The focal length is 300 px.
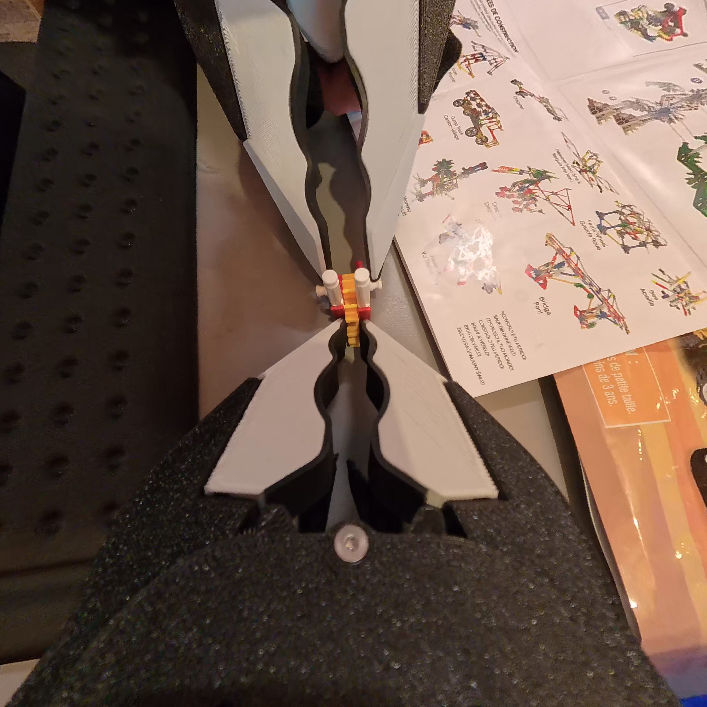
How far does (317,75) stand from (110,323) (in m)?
0.16

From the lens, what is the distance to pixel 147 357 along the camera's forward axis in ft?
0.46

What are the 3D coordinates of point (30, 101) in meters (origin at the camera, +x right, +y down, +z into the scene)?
(-0.196, -0.153, 0.180)

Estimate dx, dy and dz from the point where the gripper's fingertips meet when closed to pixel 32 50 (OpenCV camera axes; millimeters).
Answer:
(-405, -367, 221)

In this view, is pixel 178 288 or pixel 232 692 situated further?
pixel 178 288

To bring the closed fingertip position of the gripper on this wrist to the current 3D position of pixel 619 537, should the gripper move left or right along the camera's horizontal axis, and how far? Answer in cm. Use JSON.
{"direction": "right", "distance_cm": 10.6}

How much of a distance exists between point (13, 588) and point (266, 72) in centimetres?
21.6

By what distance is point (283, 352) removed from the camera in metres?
0.16

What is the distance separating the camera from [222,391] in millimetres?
153

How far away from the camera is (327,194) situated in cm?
18.5

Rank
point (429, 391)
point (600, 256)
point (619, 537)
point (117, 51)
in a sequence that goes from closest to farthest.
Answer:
point (429, 391) < point (619, 537) < point (600, 256) < point (117, 51)

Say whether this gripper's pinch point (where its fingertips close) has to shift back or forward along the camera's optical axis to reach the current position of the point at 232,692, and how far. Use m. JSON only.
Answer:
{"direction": "back", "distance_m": 0.115}

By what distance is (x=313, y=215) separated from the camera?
12.8cm

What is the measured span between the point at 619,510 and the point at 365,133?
0.593 ft

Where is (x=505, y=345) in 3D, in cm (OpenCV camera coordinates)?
(7.4, -0.4, 14.4)

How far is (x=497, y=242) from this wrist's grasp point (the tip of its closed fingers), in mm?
89

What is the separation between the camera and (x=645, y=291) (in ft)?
0.47

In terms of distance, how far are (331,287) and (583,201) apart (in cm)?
15.0

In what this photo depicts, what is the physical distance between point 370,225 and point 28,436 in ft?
0.57

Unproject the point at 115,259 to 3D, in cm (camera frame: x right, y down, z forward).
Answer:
(-12.3, -4.9, 15.3)

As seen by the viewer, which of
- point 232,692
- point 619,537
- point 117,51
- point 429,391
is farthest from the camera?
point 117,51

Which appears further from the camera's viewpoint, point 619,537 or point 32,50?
point 32,50

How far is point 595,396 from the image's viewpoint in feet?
0.44

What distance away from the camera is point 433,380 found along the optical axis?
0.10 meters

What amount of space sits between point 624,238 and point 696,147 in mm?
88

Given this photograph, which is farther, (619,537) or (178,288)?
(178,288)

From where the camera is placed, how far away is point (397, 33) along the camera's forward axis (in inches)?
3.89
